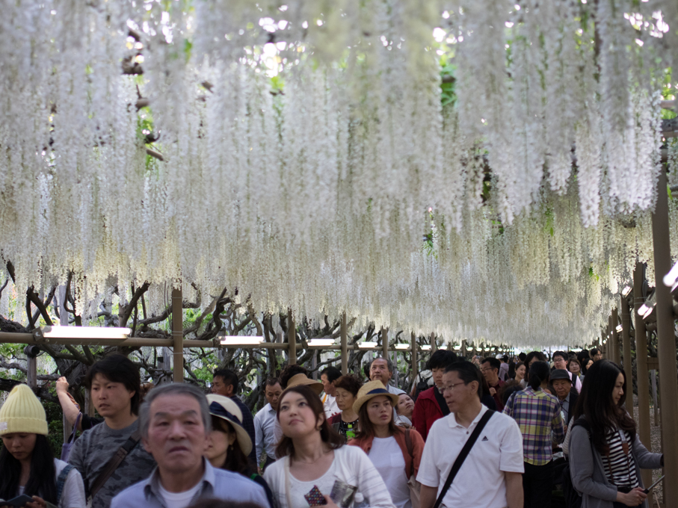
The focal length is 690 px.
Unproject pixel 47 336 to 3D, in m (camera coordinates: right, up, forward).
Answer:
(-2.22, -0.63, 5.21)

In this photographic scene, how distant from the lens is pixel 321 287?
976cm

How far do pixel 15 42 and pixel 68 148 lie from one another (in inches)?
47.0

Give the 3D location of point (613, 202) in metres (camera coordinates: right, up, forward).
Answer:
(2.00, 0.38, 5.04)

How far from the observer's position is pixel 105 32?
8.91 feet

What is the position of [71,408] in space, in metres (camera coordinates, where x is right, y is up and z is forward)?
(-1.62, -0.93, 4.14)

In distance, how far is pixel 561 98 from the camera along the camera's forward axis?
2424 millimetres

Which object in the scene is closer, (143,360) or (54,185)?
(54,185)

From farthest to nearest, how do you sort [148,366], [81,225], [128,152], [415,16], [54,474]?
[148,366], [81,225], [128,152], [54,474], [415,16]

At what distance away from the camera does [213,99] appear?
3.13m

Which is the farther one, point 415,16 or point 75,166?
point 75,166

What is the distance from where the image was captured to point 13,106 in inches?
114

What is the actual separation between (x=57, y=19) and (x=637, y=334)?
6.56 meters

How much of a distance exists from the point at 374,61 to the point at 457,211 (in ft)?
6.49

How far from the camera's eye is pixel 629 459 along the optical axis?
3.86 m

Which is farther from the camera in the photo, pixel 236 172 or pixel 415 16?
pixel 236 172

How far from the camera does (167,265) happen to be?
676 cm

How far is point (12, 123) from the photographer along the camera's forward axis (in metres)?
2.96

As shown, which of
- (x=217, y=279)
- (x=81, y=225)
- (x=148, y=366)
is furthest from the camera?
(x=148, y=366)

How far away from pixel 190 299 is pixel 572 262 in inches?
228

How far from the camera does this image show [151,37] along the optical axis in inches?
98.9

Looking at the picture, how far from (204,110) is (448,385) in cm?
228

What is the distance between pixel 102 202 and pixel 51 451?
330cm
